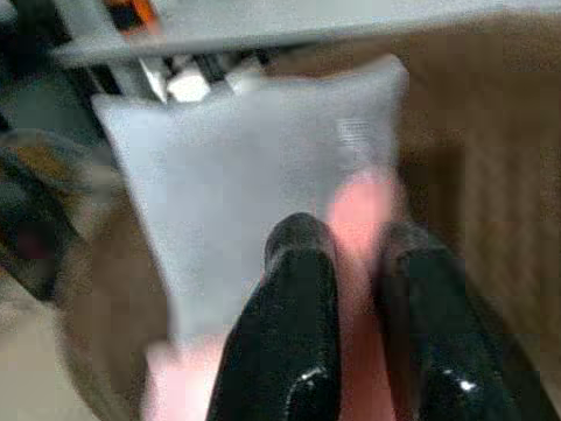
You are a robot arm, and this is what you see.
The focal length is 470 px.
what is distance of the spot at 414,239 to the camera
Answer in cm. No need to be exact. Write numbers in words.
eight centimetres

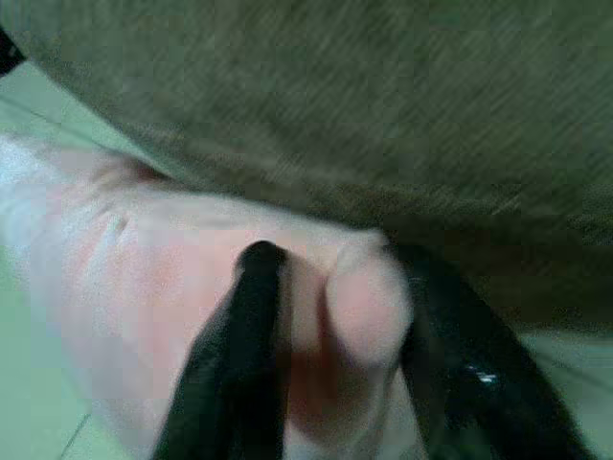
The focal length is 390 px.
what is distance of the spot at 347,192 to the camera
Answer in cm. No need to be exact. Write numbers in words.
ten centimetres

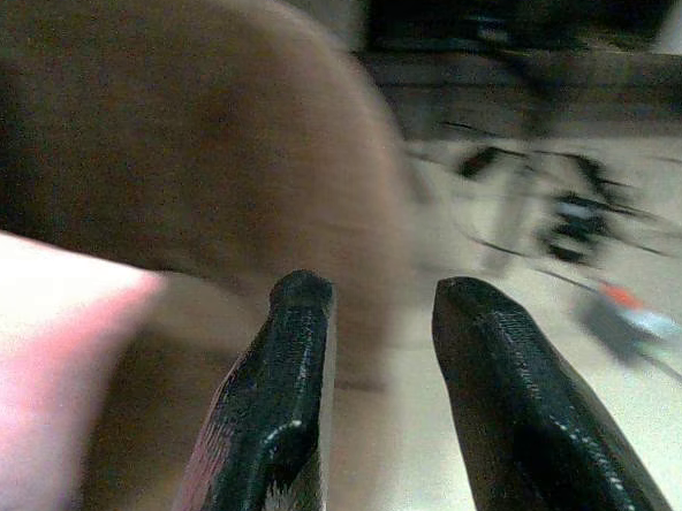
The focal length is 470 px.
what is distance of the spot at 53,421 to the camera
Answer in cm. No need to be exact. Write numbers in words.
thirty-two centimetres

